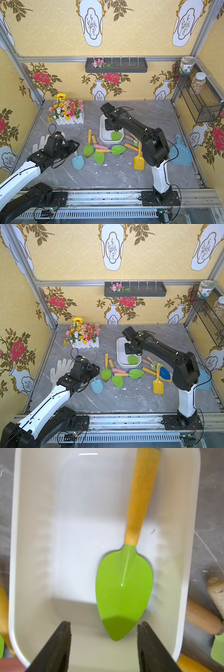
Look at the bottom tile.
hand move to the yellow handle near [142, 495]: Right: 4.5 cm / up: 5.7 cm / forward: 10.7 cm
